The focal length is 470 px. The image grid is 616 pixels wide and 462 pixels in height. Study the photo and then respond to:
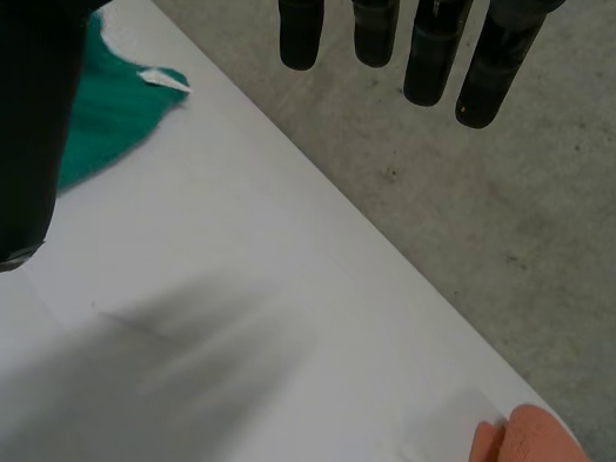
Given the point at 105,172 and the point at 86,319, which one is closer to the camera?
the point at 86,319

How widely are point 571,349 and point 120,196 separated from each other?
0.612 meters

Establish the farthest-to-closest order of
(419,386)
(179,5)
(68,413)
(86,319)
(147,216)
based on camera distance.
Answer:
(179,5) > (419,386) > (147,216) > (86,319) > (68,413)

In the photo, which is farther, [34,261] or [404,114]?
[404,114]

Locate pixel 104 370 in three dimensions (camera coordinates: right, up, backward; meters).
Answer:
(-0.099, -0.068, -0.220)

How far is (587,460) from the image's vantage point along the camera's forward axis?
0.429 metres

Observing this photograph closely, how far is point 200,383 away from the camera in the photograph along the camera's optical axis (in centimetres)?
25.5

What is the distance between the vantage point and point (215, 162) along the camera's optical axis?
1.565ft

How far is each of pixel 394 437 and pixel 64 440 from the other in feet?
0.775

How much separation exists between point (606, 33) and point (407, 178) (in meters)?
0.292

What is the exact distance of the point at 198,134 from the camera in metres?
0.496

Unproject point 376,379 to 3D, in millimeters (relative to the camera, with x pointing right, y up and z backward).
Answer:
(57, -122, -386)

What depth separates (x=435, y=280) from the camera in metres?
0.696

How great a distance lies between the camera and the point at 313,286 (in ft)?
1.409

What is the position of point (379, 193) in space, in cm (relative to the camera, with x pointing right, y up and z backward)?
(10.7, 5.7, -70.8)

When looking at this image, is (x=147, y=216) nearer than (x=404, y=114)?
Yes

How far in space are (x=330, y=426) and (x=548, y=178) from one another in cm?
47.8

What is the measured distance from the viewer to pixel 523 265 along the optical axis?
0.648 m

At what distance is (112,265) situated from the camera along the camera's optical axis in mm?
273

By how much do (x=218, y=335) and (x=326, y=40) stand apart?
1.804ft

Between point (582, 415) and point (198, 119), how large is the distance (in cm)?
64.1

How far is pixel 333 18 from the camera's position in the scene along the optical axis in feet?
2.275

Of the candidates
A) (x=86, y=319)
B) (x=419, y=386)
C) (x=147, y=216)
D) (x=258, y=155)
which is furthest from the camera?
(x=258, y=155)
